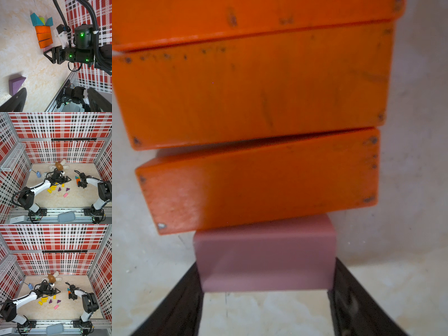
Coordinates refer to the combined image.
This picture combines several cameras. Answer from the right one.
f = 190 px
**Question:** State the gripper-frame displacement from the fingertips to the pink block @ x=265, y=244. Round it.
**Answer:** right: 0 centimetres, up: 3 centimetres, back: 1 centimetre

